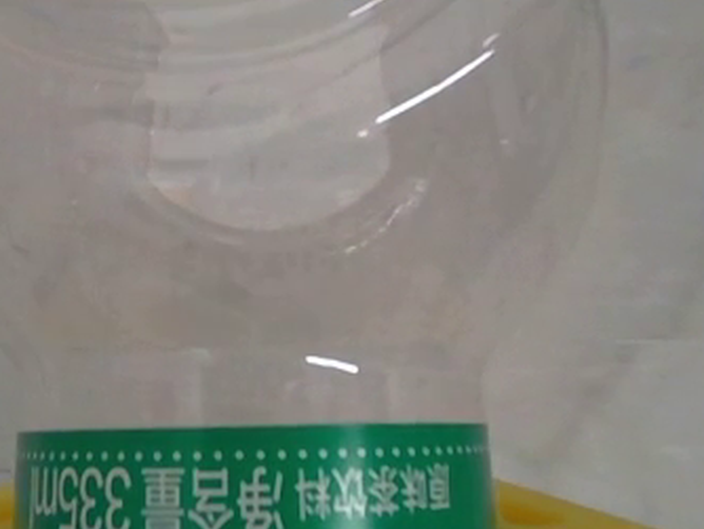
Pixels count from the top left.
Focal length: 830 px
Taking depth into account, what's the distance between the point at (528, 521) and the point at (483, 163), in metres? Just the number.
0.228
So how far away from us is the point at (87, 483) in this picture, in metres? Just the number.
0.060
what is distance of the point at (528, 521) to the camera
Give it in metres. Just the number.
0.084
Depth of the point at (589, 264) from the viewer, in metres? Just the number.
0.287
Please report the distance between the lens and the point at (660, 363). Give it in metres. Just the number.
0.273
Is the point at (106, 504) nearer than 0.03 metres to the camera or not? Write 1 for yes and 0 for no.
0
